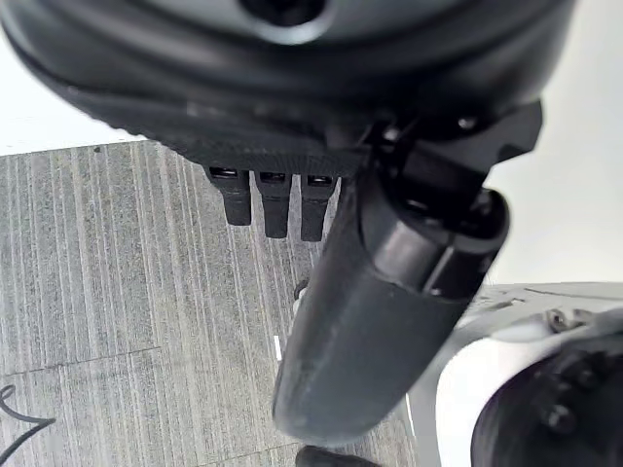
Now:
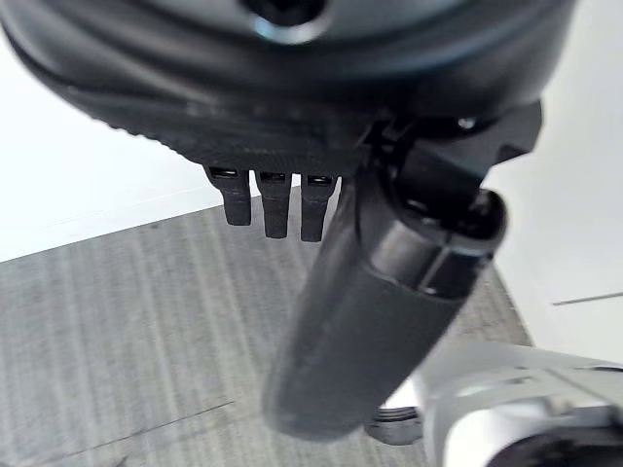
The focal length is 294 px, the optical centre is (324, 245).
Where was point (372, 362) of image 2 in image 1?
on the gripper
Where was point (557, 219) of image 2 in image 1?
[524, 204]
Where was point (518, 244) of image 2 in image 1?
hidden
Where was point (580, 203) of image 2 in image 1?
[550, 189]
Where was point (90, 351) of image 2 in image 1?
[11, 275]
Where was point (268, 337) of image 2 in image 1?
[206, 287]
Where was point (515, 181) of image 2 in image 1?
hidden
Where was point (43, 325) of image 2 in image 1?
out of view
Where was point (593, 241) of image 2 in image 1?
[554, 232]
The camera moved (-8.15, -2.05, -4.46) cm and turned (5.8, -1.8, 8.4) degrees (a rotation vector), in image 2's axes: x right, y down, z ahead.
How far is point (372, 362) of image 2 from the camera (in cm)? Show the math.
Same point in image 1: it moves with the camera, so can't triangulate
Depth ~ 8.0 cm
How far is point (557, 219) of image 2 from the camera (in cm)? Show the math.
Same point in image 1: (524, 204)
Lens distortion: small
Corrected for the turn = (524, 204) rotated by (-5.8, 1.8, -8.4) degrees = (529, 204)
Shift in x = 529 - 557 = -28 px
Pixels from centre = 529 - 324 = 205 px
Depth = (focal length * move right - pixels from centre * move ahead) / shift = (294 * (-8.15) - 205 * (-4.46)) / (-28) = (-2396.1 - (-914.3)) / (-28) = -1481.8 / (-28) = 52.9 cm
